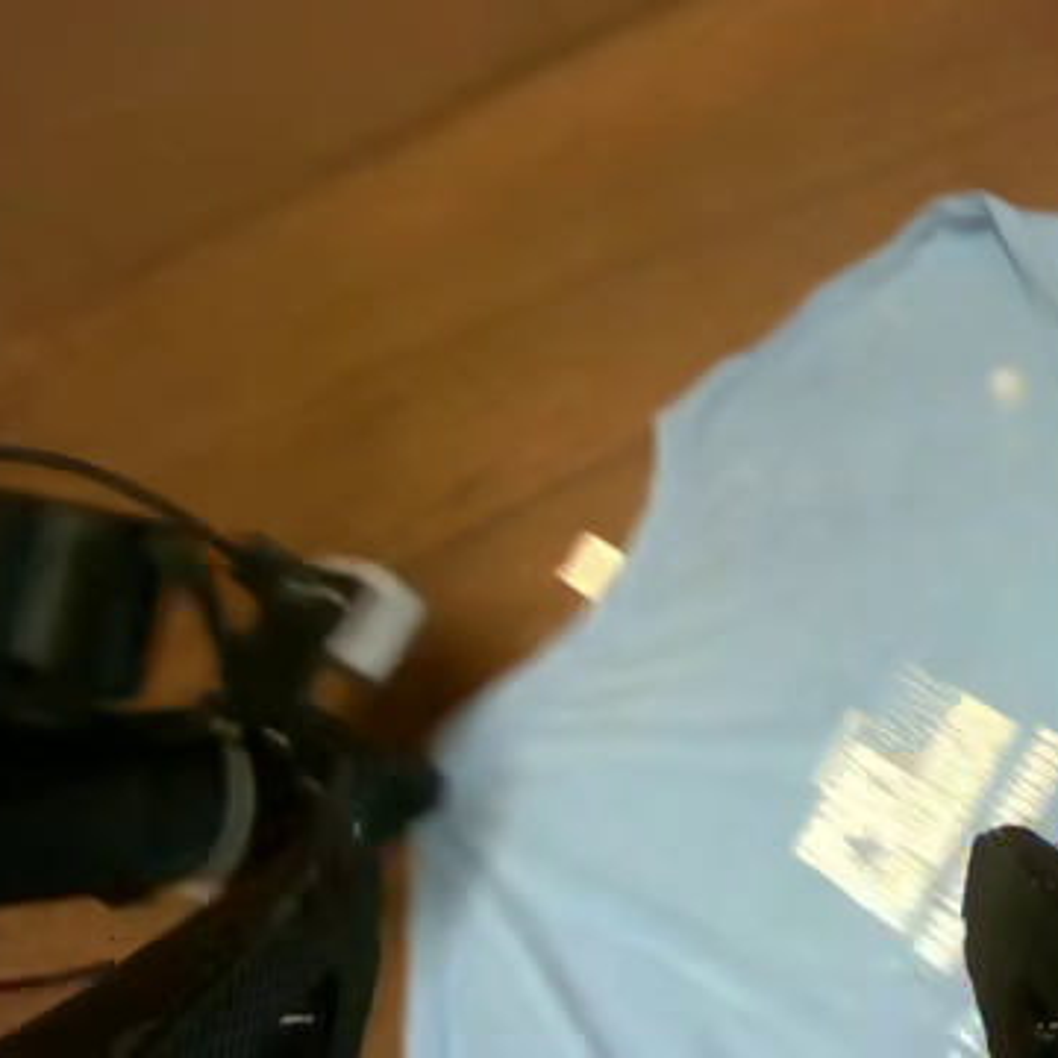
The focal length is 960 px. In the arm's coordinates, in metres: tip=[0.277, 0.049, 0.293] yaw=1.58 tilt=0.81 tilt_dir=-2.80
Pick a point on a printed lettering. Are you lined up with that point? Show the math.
Printed lettering: pixel (915, 794)
Going straight down, the gripper lands at: (929, 859)
Error right in the image ≈ -0.004 m
Error up in the image ≈ 0.024 m
Image right, in the arm's axes = (cos(yaw), sin(yaw)) = (cos(1.58), sin(1.58)) = (-0.009, 1.000)
Image up, in the arm's axes = (-sin(yaw), cos(yaw)) = (-1.000, -0.009)
Move = error right × image right + error up × image up = -0.004 × (-0.009, 1.000) + 0.024 × (-1.000, -0.009) = (-0.024, -0.004) m
Goal = tip + move = (0.277, 0.049) + (-0.024, -0.004) = (0.253, 0.045) m
Length of the move = √((-0.024)² + (-0.004)²) = 0.024 m
Lined up (within 0.02 m)? 0.024 ≥ 0.02, so no
